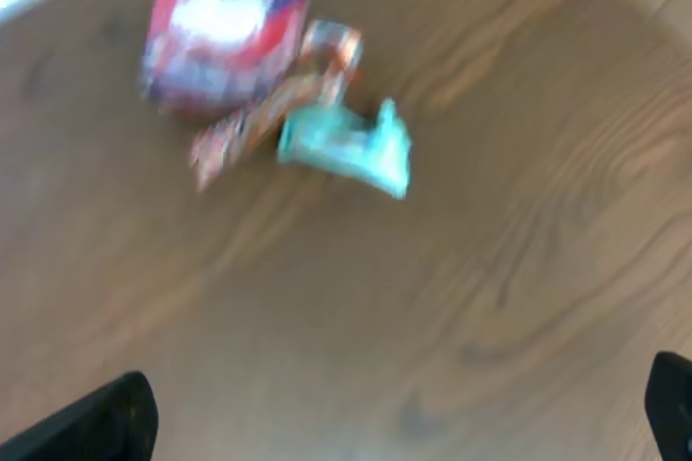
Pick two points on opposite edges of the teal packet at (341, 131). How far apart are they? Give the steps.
True size ≈ 10.9 cm
Edges: (289, 115), (410, 154)
Size in the image = √((410 - 289)² + (154 - 115)²) = 127 px
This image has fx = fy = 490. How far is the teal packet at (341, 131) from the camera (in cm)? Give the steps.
Depth = focal length × true size / size in the image = 490 × 10.9 / 127 = 42.1 cm
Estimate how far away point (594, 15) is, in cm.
51.8
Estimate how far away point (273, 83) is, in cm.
42.6
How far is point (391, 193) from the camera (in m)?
0.451
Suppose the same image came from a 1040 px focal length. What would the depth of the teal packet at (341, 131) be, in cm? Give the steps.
Depth = focal length × true size / size in the image = 1040 × 10.9 / 127 = 89.3 cm
